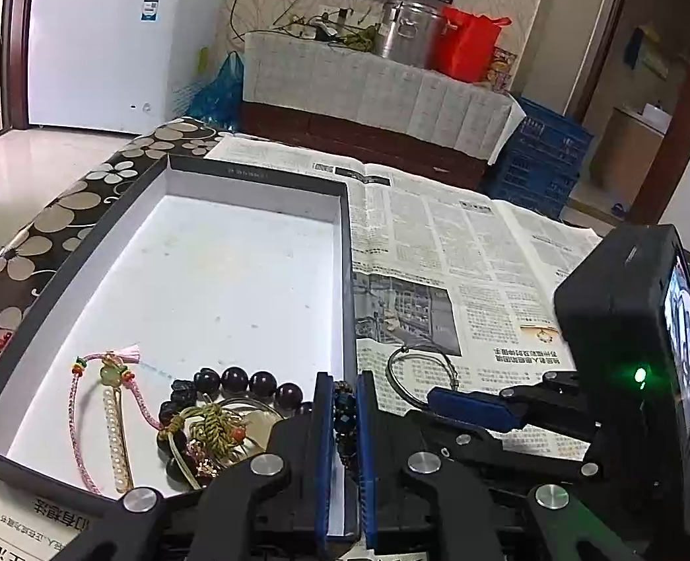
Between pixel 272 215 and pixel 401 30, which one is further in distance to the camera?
pixel 401 30

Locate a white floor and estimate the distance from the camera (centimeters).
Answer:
(240,264), 29.8 centimeters

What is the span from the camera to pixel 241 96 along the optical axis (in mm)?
1724

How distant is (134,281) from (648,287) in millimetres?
282

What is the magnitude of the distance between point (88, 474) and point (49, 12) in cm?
201.5

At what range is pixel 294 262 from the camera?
31.6 centimetres

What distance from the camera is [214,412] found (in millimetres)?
169

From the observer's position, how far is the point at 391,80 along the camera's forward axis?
1559 mm

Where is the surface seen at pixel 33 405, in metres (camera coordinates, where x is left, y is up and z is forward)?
(0.166, -0.066, 0.162)

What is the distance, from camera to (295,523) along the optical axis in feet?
0.213

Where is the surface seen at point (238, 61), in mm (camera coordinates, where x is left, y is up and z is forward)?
(524, 1083, 1757)

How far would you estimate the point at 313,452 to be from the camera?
0.277 ft

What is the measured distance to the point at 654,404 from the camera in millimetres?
79

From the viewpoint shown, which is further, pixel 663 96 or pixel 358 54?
pixel 663 96

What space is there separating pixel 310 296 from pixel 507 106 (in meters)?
1.634

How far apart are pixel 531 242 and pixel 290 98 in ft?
4.855

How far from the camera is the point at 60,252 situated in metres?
0.265

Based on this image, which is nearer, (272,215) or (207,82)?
(272,215)
